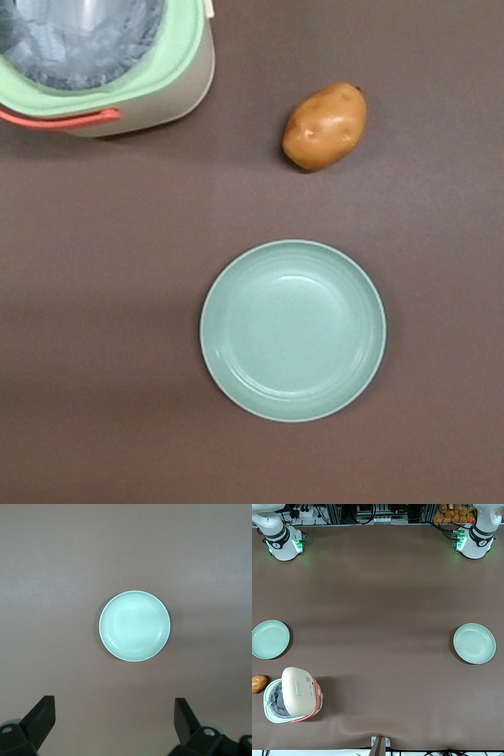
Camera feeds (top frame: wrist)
Looking at this photo, is the rice cooker @ x=27, y=57 or the potato @ x=326, y=125 farther from where the picture was taken? Tell me briefly.
Answer: It's the potato.
More than 0.1 m wide: is that true of the potato @ x=326, y=125? Return a boolean.
Answer: False
Would you mind estimating how wide the pale green plate @ x=295, y=331 is? Tell me briefly.
Answer: About 0.200 m.
The potato @ x=326, y=125 — how long is it? Tell me briefly.
Answer: Maybe 0.092 m.
